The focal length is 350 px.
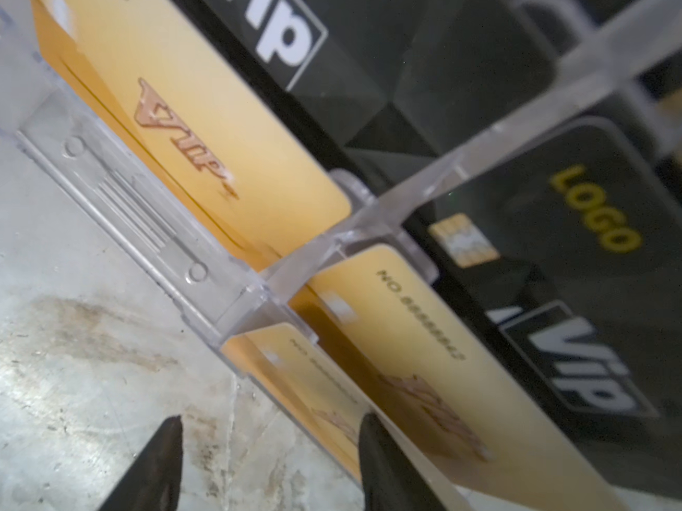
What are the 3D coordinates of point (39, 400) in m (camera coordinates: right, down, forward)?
(-0.112, 0.051, 0.113)

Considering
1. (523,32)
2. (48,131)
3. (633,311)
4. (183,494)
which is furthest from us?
(183,494)

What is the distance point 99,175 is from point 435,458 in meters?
0.144

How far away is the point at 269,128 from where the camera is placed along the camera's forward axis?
62 millimetres

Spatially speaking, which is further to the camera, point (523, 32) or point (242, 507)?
point (242, 507)

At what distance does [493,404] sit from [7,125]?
167mm

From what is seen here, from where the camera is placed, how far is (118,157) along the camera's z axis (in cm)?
11.3

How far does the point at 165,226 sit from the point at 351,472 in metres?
0.115

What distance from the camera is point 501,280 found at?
0.076m

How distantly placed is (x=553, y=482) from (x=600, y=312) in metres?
0.045

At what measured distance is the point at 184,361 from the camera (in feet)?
0.416

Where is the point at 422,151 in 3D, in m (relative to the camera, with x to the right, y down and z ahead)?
(0.013, -0.017, 0.065)

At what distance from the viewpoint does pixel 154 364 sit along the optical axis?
0.124 m

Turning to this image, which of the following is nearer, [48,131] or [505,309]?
[505,309]

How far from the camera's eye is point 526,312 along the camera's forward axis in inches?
3.12

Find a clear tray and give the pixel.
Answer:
[125, 197]

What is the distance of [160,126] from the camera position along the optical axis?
77 mm

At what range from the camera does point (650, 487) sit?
0.098 m
